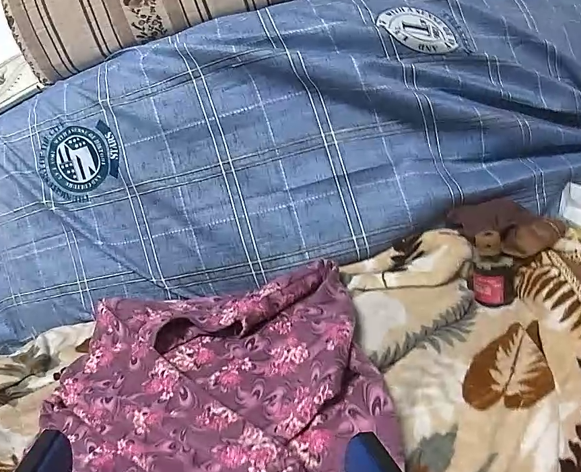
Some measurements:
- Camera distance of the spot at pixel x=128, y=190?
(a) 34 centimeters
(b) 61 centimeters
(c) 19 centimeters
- (b) 61 centimeters
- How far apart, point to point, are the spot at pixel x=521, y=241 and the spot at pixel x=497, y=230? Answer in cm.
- 4 centimeters
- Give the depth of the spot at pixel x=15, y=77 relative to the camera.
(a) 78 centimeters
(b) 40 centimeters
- (a) 78 centimeters
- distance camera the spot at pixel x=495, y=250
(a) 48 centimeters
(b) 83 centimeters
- (a) 48 centimeters
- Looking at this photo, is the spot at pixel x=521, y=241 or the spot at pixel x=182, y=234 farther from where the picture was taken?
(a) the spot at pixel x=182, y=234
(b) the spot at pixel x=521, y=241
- (a) the spot at pixel x=182, y=234
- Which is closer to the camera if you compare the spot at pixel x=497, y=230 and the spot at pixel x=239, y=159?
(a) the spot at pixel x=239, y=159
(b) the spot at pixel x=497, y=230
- (b) the spot at pixel x=497, y=230
